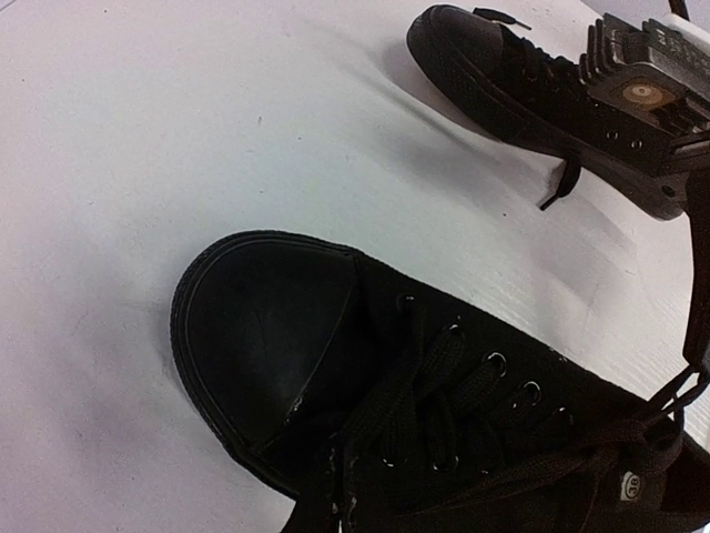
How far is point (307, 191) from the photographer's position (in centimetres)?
17.3

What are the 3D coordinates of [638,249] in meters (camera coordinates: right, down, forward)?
(0.197, -0.007, 0.202)

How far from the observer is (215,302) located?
0.11m

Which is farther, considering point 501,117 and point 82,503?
point 501,117

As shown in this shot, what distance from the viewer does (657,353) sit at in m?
0.17

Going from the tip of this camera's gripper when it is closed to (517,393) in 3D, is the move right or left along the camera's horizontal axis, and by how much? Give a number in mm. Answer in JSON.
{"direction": "right", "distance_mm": 53}

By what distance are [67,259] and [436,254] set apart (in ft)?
0.57

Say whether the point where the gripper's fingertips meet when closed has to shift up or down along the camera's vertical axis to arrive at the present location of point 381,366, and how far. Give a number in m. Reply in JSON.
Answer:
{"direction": "up", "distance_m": 0.021}

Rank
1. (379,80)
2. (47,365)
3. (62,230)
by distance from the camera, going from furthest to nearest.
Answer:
1. (379,80)
2. (62,230)
3. (47,365)

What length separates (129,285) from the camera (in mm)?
142

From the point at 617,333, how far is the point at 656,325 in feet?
0.15

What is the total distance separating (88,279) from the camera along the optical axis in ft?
0.46

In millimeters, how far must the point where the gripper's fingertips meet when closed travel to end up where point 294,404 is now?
20

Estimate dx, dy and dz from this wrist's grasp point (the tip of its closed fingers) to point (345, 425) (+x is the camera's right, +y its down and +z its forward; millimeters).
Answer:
(0, -6, 5)

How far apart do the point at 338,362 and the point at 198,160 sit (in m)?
0.12

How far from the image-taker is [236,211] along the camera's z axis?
0.16m

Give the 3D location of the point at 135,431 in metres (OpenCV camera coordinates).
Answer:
(-0.082, 0.067, 0.122)

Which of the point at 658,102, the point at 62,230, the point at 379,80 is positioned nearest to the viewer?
the point at 658,102

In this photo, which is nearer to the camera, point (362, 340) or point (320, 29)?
point (362, 340)

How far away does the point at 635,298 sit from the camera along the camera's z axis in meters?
0.19

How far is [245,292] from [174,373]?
2.23 inches

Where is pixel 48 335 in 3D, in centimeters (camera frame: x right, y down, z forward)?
(-12.9, 3.3, 12.7)

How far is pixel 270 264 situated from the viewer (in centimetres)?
11.4

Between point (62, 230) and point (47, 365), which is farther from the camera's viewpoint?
point (62, 230)

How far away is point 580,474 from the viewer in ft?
0.29

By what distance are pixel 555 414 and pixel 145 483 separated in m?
0.15

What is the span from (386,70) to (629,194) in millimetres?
191
